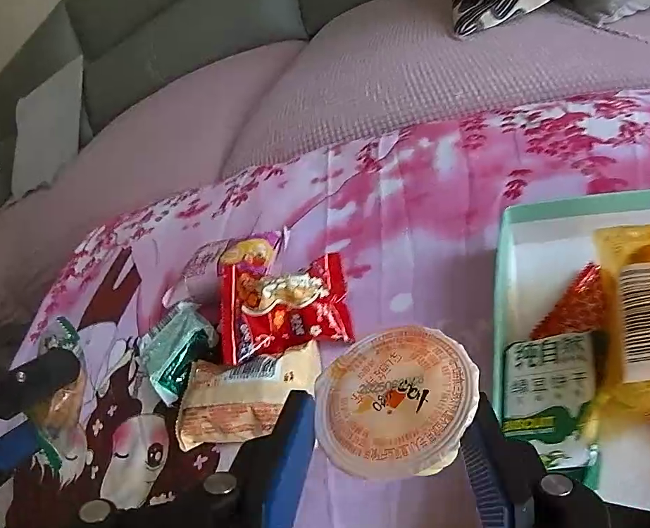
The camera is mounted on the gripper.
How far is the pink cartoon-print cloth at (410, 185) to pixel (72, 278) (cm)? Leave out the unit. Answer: 42.8
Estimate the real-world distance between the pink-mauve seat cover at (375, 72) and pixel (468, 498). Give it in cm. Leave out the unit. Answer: 45.3
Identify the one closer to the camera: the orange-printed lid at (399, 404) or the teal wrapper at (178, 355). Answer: orange-printed lid
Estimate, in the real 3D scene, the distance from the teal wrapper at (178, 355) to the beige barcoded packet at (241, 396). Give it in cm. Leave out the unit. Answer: 8.0
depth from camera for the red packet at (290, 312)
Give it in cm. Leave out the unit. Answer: 25.7
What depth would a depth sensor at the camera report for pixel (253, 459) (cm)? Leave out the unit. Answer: 8.7
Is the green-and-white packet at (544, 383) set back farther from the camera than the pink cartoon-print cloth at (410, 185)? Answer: no
